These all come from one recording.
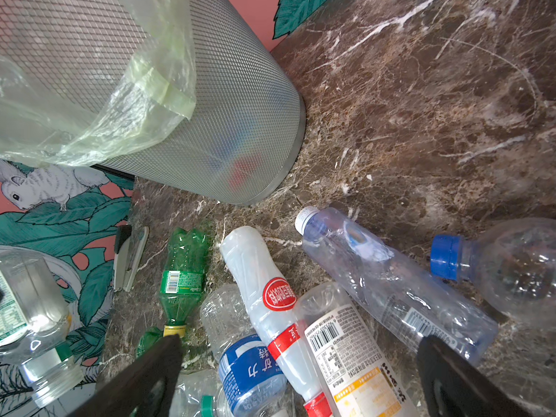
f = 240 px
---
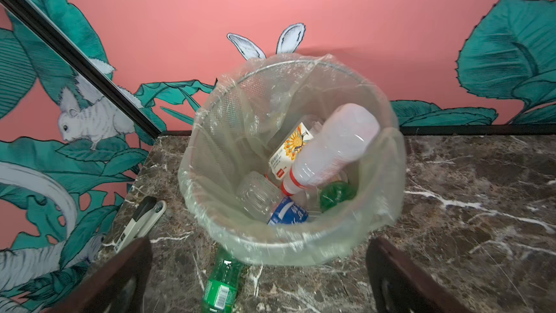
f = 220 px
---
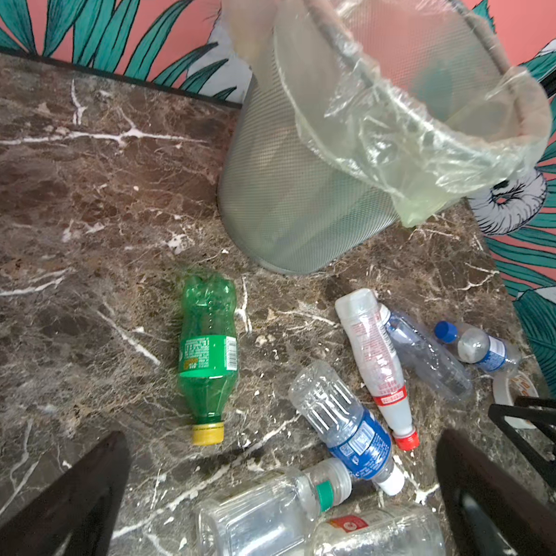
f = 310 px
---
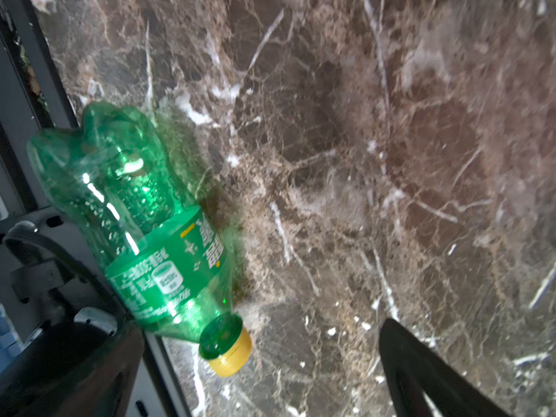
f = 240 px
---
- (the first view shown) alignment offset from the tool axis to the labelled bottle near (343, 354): 3.7 cm right, 8.8 cm down.
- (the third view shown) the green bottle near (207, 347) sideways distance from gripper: 6.9 cm left.
